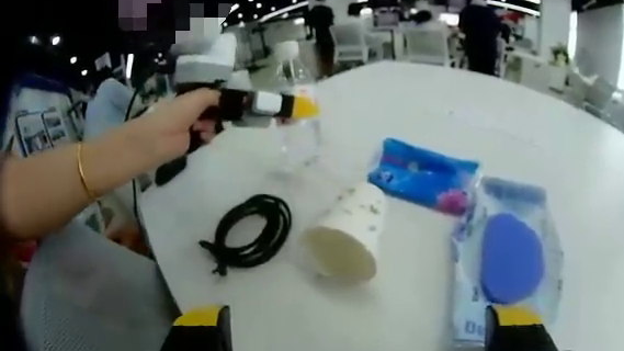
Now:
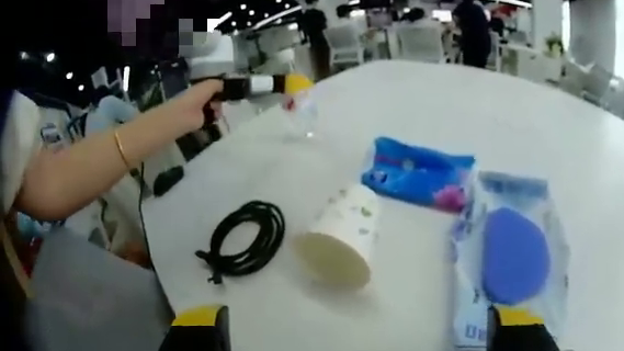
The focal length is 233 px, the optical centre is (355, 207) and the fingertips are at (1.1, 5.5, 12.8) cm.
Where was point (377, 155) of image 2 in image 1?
[384, 155]
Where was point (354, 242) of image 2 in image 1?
[363, 239]
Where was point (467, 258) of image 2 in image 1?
[467, 258]
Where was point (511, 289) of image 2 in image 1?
[507, 288]
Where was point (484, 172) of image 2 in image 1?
[486, 178]
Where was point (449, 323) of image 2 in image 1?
[449, 318]
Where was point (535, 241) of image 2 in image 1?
[532, 246]
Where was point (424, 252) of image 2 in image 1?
[427, 251]
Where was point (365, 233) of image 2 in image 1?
[373, 230]
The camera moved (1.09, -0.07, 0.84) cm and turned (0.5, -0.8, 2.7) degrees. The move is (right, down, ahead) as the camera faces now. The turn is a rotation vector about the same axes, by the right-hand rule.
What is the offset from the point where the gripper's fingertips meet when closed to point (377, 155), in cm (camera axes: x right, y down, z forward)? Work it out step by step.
Same point in image 1: (384, 155)
Lens distortion: small
Without the rotation = (384, 155) rotated by (-0.5, 0.8, -2.7) degrees = (385, 156)
Disparity in x = 385 - 377 = 8 px, too small to triangulate
Depth: about 29.6 cm
Right of the camera = (x - centre x) * depth / focal length = (377 - 355) * 29.6 / 233 = 2.8 cm
Down from the camera = (y - centre y) * depth / focal length = (155 - 207) * 29.6 / 233 = -6.6 cm
Offset = (right, down, depth) - fingertips = (2.8, -6.6, 29.6) - (1.1, 5.5, 12.8) = (1.7, -12.1, 16.8) cm
Would closing now pinch that exact spot? no
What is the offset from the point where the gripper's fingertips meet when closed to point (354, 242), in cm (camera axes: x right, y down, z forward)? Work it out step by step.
Same point in image 1: (363, 239)
Lens distortion: small
Without the rotation = (363, 239) rotated by (-0.5, 0.8, -2.7) degrees = (368, 241)
Disparity in x = 368 - 354 = 14 px
Pixels from centre = 368 - 355 = 13 px
Depth = (focal length * move right - pixels from centre * move ahead) / disparity = (233 * 1.09 - 13 * 0.84) / 14 = (253.97 - 10.92) / 14 = 243.05 / 14 = 17.4 cm
Right of the camera = (x - centre x) * depth / focal length = (354 - 355) * 17.4 / 233 = -0.1 cm
Down from the camera = (y - centre y) * depth / focal length = (242 - 207) * 17.4 / 233 = 2.6 cm
Offset = (right, down, depth) - fingertips = (-0.1, 2.6, 17.4) - (1.1, 5.5, 12.8) = (-1.2, -2.9, 4.6) cm
Would closing now pinch that exact spot? no
